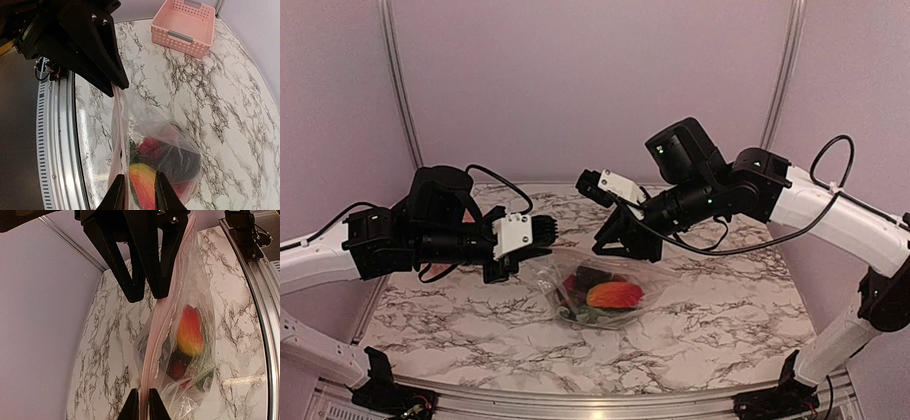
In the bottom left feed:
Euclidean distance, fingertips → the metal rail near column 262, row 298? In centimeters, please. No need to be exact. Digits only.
38
